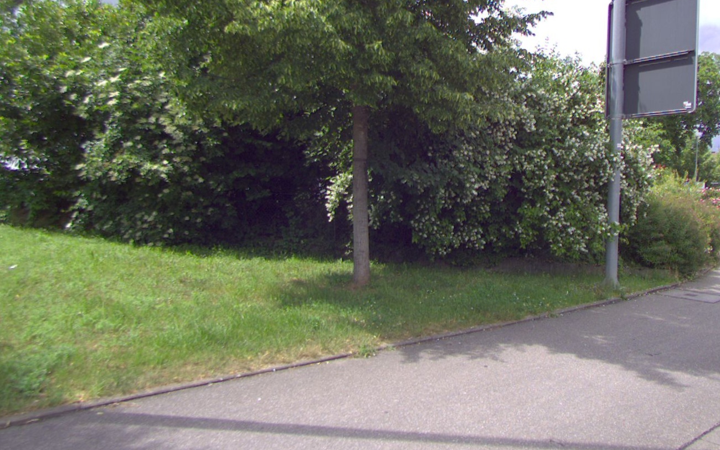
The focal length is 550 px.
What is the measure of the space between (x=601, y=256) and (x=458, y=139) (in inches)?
156

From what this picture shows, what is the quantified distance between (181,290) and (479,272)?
479 centimetres

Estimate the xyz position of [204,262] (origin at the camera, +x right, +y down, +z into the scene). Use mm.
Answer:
(-2558, 589, 9280)

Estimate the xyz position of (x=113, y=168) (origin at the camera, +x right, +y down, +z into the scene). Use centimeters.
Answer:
(-470, -106, 1080)

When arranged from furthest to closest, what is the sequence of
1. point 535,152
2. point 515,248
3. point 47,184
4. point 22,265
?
point 47,184 > point 515,248 > point 535,152 > point 22,265

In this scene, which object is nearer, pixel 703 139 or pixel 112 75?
pixel 112 75

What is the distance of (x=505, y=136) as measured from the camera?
885cm

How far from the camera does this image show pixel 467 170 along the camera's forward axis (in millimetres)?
8628

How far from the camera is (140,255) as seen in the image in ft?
30.5

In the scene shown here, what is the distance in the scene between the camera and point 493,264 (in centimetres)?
1059

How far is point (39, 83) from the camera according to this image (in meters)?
11.7

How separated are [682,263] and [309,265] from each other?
22.9 ft

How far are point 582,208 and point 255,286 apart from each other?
5382 millimetres

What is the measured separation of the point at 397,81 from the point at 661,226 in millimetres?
6465

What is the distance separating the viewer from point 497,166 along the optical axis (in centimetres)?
893

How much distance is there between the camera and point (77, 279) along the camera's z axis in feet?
22.7

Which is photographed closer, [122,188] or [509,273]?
[509,273]

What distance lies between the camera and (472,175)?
8.40m

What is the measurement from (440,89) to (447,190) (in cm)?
312

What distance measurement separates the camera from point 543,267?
33.9ft

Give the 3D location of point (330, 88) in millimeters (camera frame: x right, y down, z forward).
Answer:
(-432, -1934, 8085)

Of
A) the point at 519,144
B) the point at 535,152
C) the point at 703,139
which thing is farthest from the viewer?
the point at 703,139

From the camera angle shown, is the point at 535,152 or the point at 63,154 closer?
the point at 535,152
